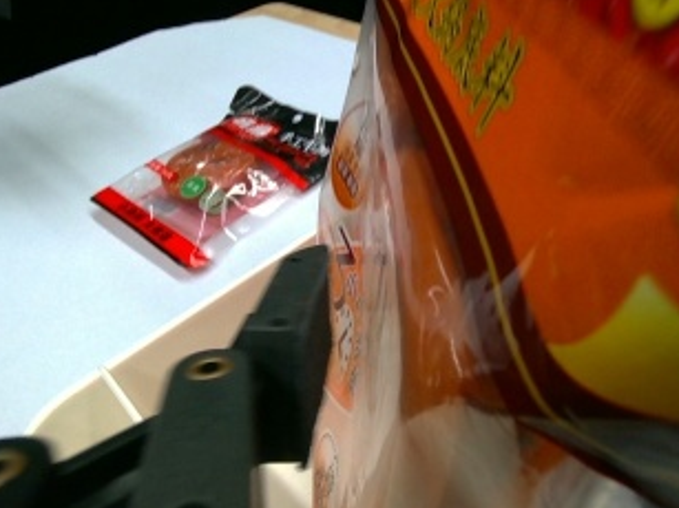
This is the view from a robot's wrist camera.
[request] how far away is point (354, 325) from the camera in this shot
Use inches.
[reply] 5.1 in
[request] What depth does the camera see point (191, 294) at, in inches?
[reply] 10.6 in
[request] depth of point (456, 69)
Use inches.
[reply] 2.8 in
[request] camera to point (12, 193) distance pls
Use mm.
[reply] 366 mm
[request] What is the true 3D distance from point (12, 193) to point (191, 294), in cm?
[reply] 19.3 cm
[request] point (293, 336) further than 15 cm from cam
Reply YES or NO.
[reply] NO
